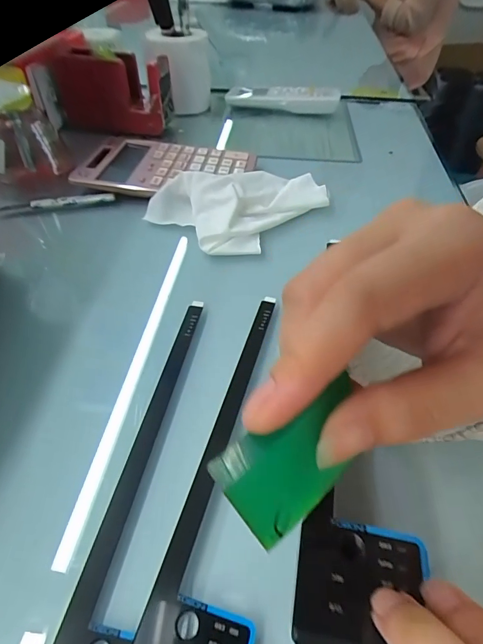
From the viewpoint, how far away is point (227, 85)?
2538 millimetres

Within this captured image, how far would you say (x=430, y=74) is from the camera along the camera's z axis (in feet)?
5.08

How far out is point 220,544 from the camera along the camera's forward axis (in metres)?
0.18

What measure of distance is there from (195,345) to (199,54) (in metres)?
0.46

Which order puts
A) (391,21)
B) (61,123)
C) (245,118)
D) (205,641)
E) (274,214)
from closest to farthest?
1. (205,641)
2. (274,214)
3. (61,123)
4. (245,118)
5. (391,21)

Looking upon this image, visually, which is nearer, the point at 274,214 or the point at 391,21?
the point at 274,214

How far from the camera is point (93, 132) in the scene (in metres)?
0.51

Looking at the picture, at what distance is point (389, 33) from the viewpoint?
4.639ft

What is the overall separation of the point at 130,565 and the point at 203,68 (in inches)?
23.93

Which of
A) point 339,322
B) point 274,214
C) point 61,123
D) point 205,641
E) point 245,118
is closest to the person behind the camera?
point 339,322

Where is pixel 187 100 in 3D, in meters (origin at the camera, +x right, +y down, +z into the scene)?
(-0.086, -0.355, 0.623)

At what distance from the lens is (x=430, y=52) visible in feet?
4.82

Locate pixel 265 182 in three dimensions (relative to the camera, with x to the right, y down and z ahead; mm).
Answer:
(23, -133, 370)

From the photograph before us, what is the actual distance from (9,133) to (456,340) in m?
0.42

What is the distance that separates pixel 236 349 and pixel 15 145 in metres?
0.31

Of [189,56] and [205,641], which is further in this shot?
[189,56]

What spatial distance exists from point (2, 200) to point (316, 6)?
1412 millimetres

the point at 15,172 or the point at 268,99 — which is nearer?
the point at 15,172

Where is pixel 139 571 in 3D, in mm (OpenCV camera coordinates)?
(-45, 110, 172)

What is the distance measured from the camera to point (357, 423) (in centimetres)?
11.3

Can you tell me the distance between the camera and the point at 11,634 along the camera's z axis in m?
0.34

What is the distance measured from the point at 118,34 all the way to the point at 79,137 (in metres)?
0.18

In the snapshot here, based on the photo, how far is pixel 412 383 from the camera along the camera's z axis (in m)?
0.12
